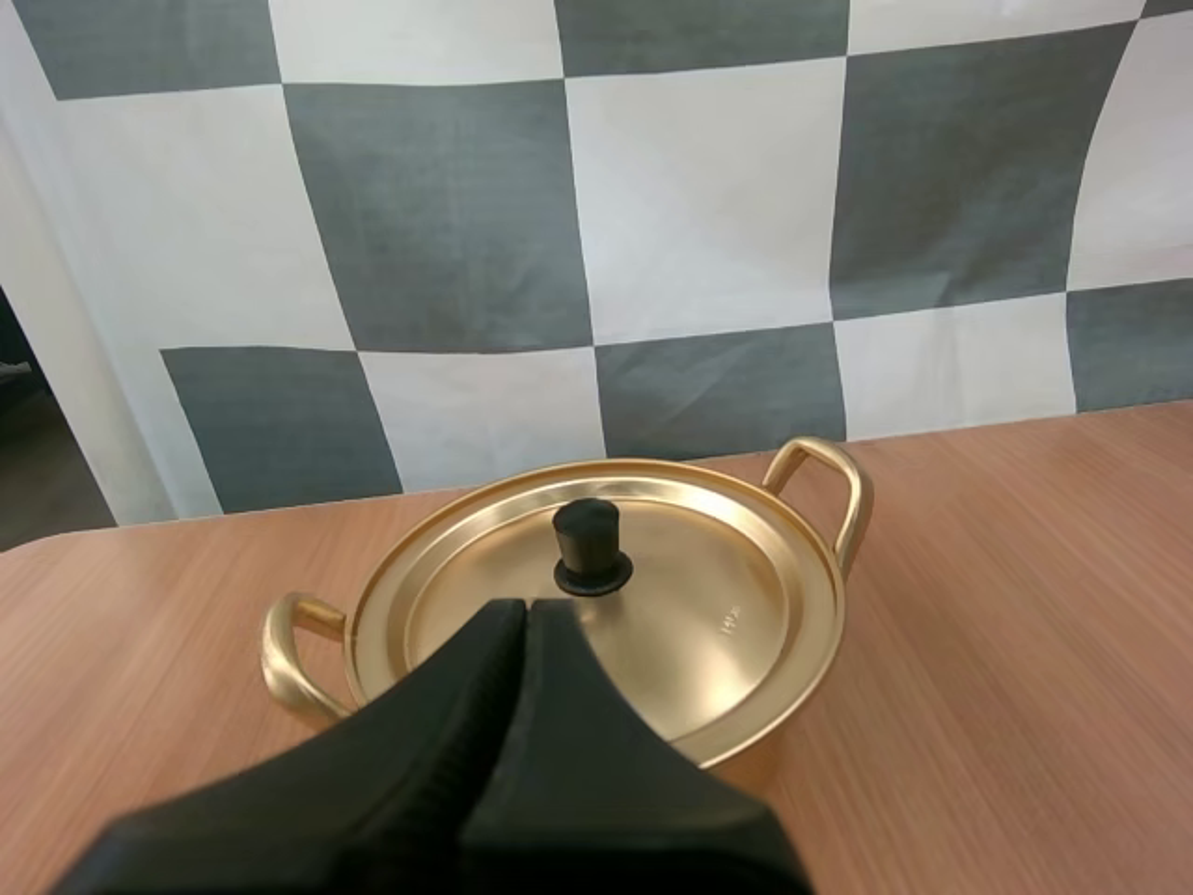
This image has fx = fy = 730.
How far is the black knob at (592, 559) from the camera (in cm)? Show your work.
Actual span ~ 3.2 cm
Edge pixels: (591, 498), (594, 595)
Span in the image = sqrt((594 - 591)**2 + (595 - 498)**2) = 97 px
Depth = focal length * actual span / span in the image = 730 * 3.2 / 97 = 24.1 cm
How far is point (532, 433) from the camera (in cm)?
47.8
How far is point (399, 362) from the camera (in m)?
0.469
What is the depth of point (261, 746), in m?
0.293
